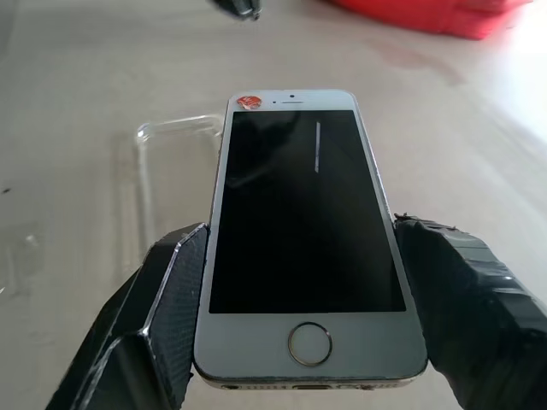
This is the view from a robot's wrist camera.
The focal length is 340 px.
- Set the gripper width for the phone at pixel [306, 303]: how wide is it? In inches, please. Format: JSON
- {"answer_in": 2.1}
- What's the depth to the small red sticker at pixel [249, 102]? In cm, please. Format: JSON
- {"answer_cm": 14.4}
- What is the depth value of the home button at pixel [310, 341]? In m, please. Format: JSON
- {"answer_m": 0.078}
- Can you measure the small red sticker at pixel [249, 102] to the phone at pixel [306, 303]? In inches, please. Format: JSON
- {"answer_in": 3.7}
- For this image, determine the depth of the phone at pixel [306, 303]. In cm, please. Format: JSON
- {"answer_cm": 8.3}
